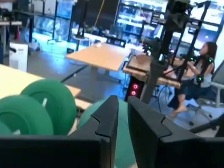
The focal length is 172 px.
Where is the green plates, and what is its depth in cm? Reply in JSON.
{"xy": [52, 102], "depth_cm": 60.2}
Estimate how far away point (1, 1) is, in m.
3.54
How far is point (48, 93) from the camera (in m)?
0.61
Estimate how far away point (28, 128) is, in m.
0.47
